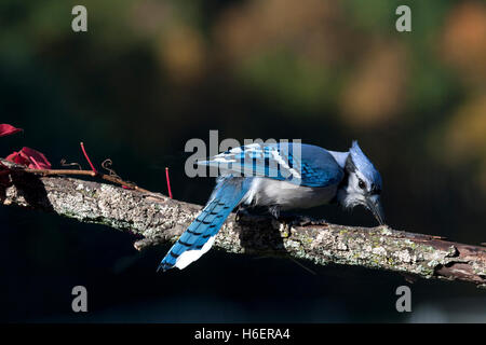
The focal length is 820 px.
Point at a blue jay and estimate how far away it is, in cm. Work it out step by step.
Location: (278, 189)
Opposite edges: (161, 262), (368, 161)
Apparent size = sqrt((368 - 161)**2 + (262 - 161)**2) = 230 px
True size ~ 22.5 cm
Distance = focal length * true size / apparent size = 820 * 22.5 / 230 = 80.2 cm
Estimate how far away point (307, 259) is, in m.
0.741
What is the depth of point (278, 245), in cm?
74.0
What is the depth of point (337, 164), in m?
0.846
